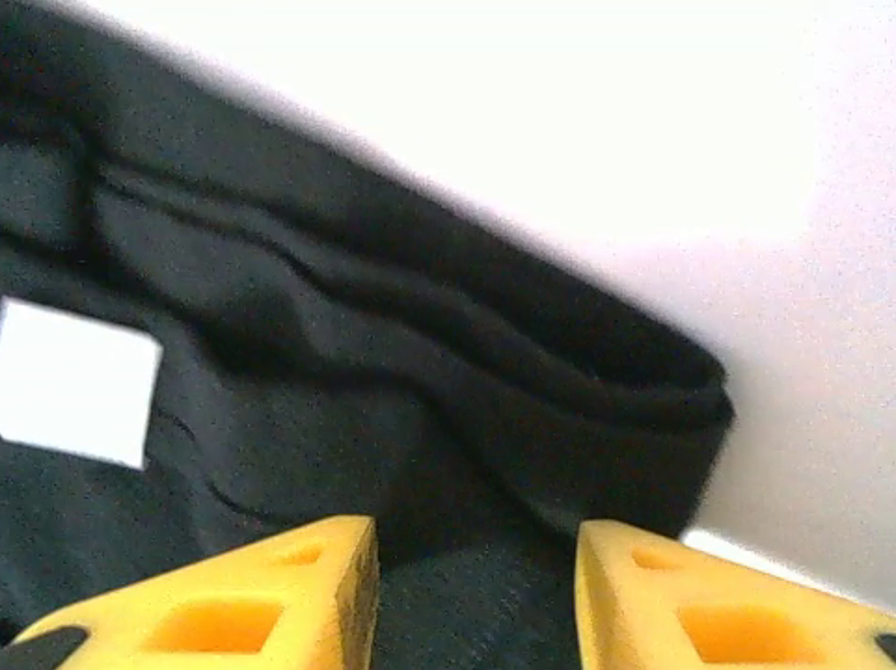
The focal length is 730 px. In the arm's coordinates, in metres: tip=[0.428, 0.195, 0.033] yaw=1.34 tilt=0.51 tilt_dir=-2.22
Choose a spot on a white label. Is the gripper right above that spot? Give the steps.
White label: pixel (69, 384)
Going straight down, the gripper lands at: (501, 524)
Error right in the picture: about -0.083 m
Error up in the picture: about 0.005 m
Picture right, in the arm's axes = (cos(yaw), sin(yaw)) = (cos(1.34), sin(1.34)) = (0.229, 0.973)
Picture up, in the arm's axes = (-sin(yaw), cos(yaw)) = (-0.973, 0.229)
Move = error right * picture right + error up * picture up = -0.083 * (0.229, 0.973) + 0.005 * (-0.973, 0.229) = (-0.024, -0.080) m
Goal = tip + move = (0.428, 0.195) + (-0.024, -0.080) = (0.404, 0.115) m
Distance to move = sqrt((-0.024)^2 + (-0.080)^2) = 0.084 m
Lined up (within 0.02 m)? 0.084 >= 0.02, so no
